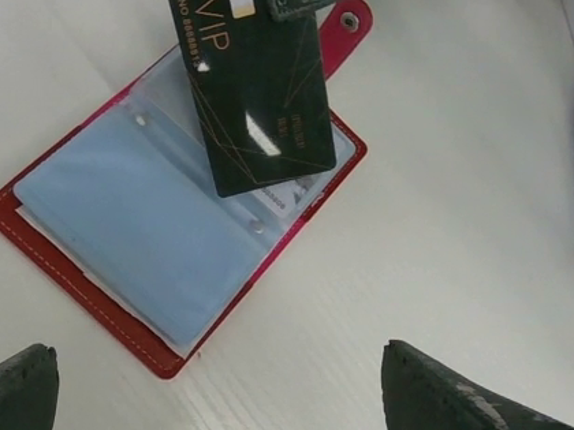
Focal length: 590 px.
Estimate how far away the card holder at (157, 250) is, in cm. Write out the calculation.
True span ≈ 10.1 cm
Edge pixels: (99, 110), (267, 265)
Apparent span = √((267 − 99)² + (265 − 110)²) = 229 px
Distance from the camera = focal length × true span ÷ apparent span = 590 × 10.1 ÷ 229 = 26.0 cm
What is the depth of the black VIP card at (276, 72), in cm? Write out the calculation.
True span ≈ 5.3 cm
Edge pixels: (193, 93), (322, 61)
Apparent span = √((322 − 193)² + (93 − 61)²) = 133 px
Distance from the camera = focal length × true span ÷ apparent span = 590 × 5.3 ÷ 133 = 23.5 cm
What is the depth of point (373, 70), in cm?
32.1
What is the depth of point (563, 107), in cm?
36.0
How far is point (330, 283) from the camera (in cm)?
27.9
